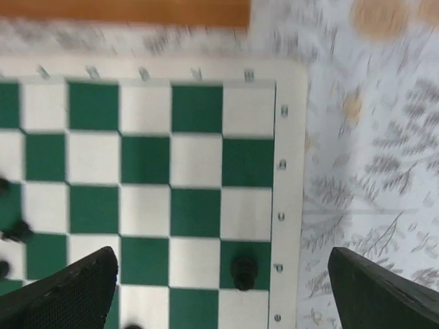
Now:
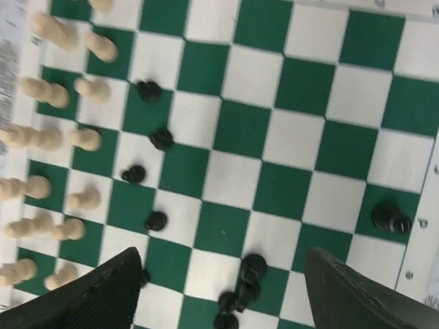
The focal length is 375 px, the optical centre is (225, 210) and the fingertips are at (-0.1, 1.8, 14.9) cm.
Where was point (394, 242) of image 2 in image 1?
[257, 290]
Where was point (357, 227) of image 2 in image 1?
[220, 283]
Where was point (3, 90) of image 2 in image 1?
out of view
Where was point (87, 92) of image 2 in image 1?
out of view
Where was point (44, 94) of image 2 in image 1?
out of view
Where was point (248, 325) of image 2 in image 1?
out of view
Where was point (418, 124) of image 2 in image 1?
[255, 178]
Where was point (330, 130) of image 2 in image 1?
[177, 197]
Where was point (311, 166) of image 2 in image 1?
[166, 233]
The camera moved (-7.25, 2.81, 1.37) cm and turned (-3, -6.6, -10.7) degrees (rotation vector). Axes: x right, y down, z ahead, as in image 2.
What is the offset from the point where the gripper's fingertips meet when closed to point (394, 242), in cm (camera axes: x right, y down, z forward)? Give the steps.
In image 1: (257, 290)
Lens distortion: small
Without the rotation = (257, 290) rotated by (3, 6.6, 10.7) degrees = (287, 279)
Shift in x = 287 − 394 = -107 px
Pixels from centre = 287 − 225 = 62 px
Depth = (focal length × move right − pixels from centre × move ahead) ÷ shift = (375 × (-7.25) − 62 × 1.37) ÷ (-107) = (-2718.75 − 84.94) ÷ (-107) = -2803.69 ÷ (-107) = 26.2 cm
Right of the camera = (x − centre x) × depth ÷ focal length = (394 − 225) × 26.2 ÷ 375 = 11.8 cm
Down from the camera = (y − centre y) × depth ÷ focal length = (242 − 210) × 26.2 ÷ 375 = 2.2 cm
Offset = (right, down, depth) − fingertips = (11.8, 2.2, 26.2) − (-0.1, 1.8, 14.9) = (11.9, 0.4, 11.3) cm
If I closed now, would that point be between the fingertips? no
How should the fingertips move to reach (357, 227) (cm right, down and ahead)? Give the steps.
In image 1: (220, 283)
Lens distortion: small
Without the rotation = (220, 283) rotated by (3, 6.6, 10.7) degrees = (251, 265)
Shift in x = 251 − 357 = -106 px
Pixels from centre = 251 − 225 = 26 px
Depth = (focal length × move right − pixels from centre × move ahead) ÷ shift = (375 × (-7.25) − 26 × 1.37) ÷ (-106) = (-2718.75 − 35.62) ÷ (-106) = -2754.37 ÷ (-106) = 26.0 cm
Right of the camera = (x − centre x) × depth ÷ focal length = (357 − 225) × 26.0 ÷ 375 = 9.2 cm
Down from the camera = (y − centre y) × depth ÷ focal length = (227 − 210) × 26.0 ÷ 375 = 1.2 cm
Offset = (right, down, depth) − fingertips = (9.2, 1.2, 26.0) − (-0.1, 1.8, 14.9) = (9.3, -0.6, 11.1) cm
If I closed now, would that point be between the fingertips? no
